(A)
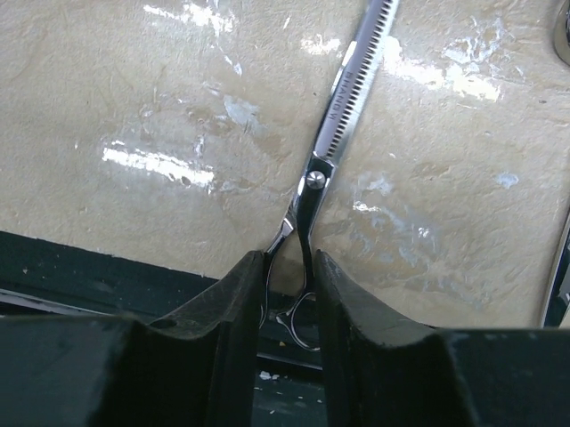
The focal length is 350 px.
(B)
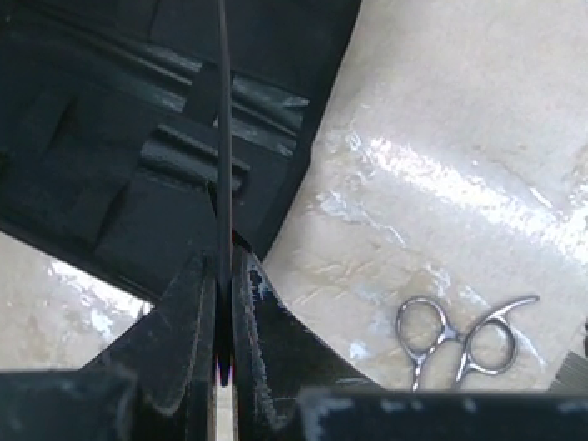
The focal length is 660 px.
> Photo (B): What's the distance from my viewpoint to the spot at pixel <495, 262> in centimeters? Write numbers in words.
thirty-two centimetres
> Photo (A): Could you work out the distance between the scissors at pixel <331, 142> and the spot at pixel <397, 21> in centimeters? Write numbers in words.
five centimetres
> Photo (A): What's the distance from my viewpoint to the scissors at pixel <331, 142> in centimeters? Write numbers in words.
fourteen centimetres
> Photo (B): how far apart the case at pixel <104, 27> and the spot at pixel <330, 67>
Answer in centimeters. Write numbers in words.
twelve centimetres
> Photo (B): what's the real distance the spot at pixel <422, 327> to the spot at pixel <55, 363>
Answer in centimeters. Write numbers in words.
nineteen centimetres
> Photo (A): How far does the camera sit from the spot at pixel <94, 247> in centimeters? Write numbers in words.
fifteen centimetres
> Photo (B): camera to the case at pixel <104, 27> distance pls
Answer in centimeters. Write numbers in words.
thirty-four centimetres
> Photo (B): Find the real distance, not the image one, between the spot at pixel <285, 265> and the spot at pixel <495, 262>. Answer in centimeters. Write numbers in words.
ten centimetres
